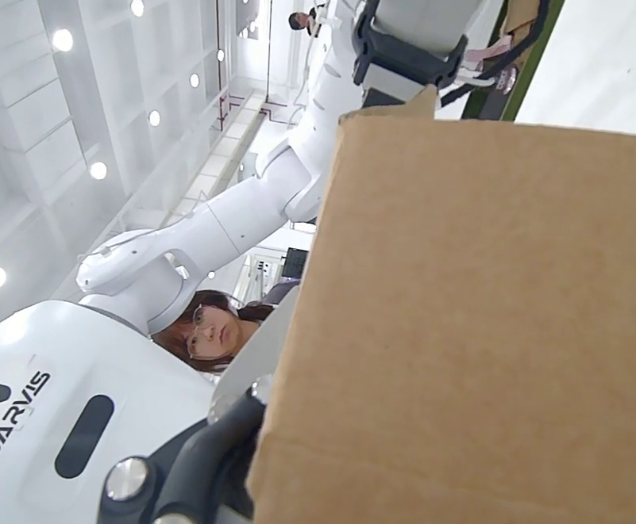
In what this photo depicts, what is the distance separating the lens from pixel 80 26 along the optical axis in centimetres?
427.9

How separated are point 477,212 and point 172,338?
969 millimetres

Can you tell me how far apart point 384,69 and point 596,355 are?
0.468ft

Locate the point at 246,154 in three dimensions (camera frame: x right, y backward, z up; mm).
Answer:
(-1238, -6488, 1793)

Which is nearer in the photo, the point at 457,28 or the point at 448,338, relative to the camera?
the point at 448,338

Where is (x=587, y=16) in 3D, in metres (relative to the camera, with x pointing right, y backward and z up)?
(0.313, -0.423, 0.288)

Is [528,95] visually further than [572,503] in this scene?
Yes

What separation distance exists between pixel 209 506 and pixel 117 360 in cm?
35.5

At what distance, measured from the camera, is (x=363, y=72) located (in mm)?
164

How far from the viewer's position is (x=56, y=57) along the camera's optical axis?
443.4cm

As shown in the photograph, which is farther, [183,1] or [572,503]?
[183,1]

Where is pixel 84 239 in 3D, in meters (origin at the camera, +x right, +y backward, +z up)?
(-3.064, -4.968, 0.300)

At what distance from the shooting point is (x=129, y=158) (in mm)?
5481

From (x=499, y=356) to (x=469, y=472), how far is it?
1.9cm

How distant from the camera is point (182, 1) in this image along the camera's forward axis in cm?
571.4

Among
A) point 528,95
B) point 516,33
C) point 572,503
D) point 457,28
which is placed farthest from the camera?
point 516,33

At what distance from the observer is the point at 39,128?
13.834ft

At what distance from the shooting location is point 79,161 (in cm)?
475.0

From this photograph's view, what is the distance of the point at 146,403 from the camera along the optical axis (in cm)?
35.0

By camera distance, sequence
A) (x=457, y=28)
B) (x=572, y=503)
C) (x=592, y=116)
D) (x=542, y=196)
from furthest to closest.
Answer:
1. (x=592, y=116)
2. (x=457, y=28)
3. (x=542, y=196)
4. (x=572, y=503)

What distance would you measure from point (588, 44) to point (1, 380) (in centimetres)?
67.7

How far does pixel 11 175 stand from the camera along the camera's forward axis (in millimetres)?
4157

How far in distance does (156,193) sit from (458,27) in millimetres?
6417
